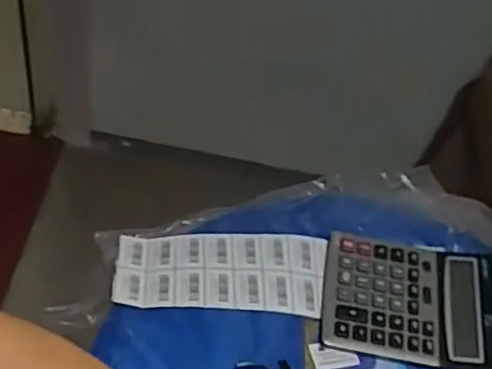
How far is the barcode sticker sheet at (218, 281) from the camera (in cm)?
67.7
